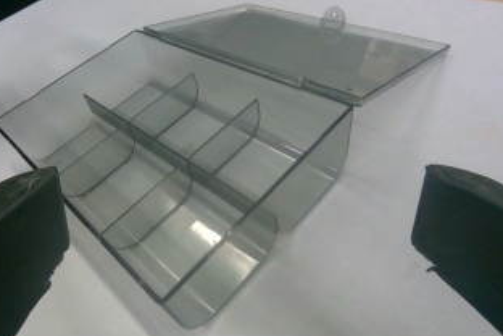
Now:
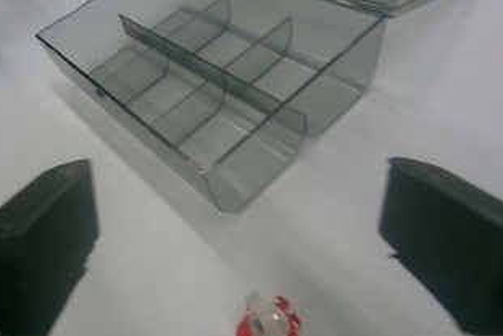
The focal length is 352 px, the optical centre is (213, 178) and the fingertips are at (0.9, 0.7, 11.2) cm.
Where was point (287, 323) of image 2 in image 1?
out of view
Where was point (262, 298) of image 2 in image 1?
out of view
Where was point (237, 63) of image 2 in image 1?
[204, 151]
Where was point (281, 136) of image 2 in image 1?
[252, 234]
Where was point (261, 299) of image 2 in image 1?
out of view
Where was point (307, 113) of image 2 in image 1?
[277, 214]
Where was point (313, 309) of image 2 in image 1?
out of view
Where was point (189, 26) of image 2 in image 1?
[155, 106]
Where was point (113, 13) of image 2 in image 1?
[78, 92]
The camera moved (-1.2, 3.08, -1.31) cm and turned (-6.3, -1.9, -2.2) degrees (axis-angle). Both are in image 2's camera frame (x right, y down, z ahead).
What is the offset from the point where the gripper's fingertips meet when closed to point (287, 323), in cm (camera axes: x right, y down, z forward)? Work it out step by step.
Same point in image 1: out of view, so can't triangulate
Estimated depth ≈ 13.8 cm
Right of the camera = (x − centre x) × depth ÷ focal length = (287 − 213) × 13.8 ÷ 352 = 2.9 cm
Down from the camera = (y − centre y) × depth ÷ focal length = (323 − 178) × 13.8 ÷ 352 = 5.7 cm
Offset = (right, down, depth) − fingertips = (2.9, 5.7, 13.8) − (0.9, 0.7, 11.2) = (2.0, 5.0, 2.6) cm
Between the fingers? no
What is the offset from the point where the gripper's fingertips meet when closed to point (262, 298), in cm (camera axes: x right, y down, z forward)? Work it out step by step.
Same point in image 1: out of view, so can't triangulate
Estimated depth ≈ 13.9 cm
Right of the camera = (x − centre x) × depth ÷ focal length = (262 − 213) × 13.9 ÷ 352 = 1.9 cm
Down from the camera = (y − centre y) × depth ÷ focal length = (298 − 178) × 13.9 ÷ 352 = 4.7 cm
Offset = (right, down, depth) − fingertips = (1.9, 4.7, 13.9) − (0.9, 0.7, 11.2) = (1.0, 4.0, 2.7) cm
Between the fingers? no
